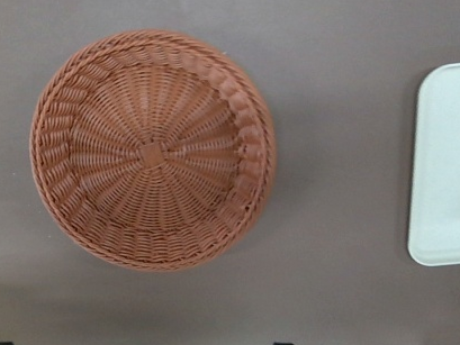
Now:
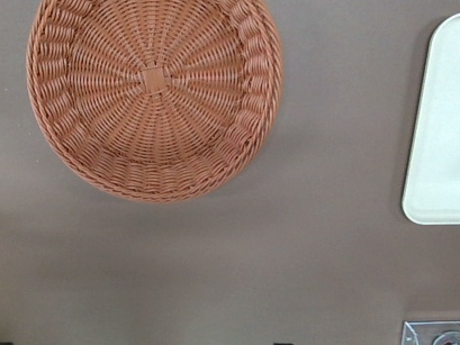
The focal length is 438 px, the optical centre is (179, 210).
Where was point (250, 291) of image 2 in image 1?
[266, 341]
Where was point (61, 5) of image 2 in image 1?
[57, 99]
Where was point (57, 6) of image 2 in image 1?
[54, 100]
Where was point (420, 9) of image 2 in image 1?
[404, 64]
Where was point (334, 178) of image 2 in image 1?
[337, 228]
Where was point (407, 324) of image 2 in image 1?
out of view
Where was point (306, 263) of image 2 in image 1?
[318, 310]
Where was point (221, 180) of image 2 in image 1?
[225, 245]
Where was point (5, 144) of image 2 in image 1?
[17, 223]
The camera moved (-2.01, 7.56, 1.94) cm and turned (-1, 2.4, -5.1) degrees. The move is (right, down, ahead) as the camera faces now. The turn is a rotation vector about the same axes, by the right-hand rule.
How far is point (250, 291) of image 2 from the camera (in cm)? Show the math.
Match in image 1: (266, 341)
Lens distortion: small
With the camera's turn undone = (266, 341) rotated by (1, -2.4, 5.1) degrees = (235, 338)
Parallax in y = 338 − 291 = 47 px
Pixels from centre = 338 − 210 = 128 px
Depth = (focal length × move down − pixels from centre × move ahead) / parallax = (438 × 7.56 − 128 × 1.94) / 47 = (3311.28 − 248.32) / 47 = 3062.96 / 47 = 65.2 cm
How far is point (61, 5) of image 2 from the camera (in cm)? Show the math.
Match in image 1: (57, 99)
Lens distortion: small
With the camera's turn undone = (57, 99) rotated by (1, -2.4, 5.1) degrees = (47, 78)
Parallax in y = 78 − 5 = 73 px
Pixels from centre = 78 − 210 = -132 px
Depth = (focal length × move down − pixels from centre × move ahead) / parallax = (438 × 7.56 − (-132) × 1.94) / 73 = (3311.28 − (-256.08)) / 73 = 3567.36 / 73 = 48.9 cm
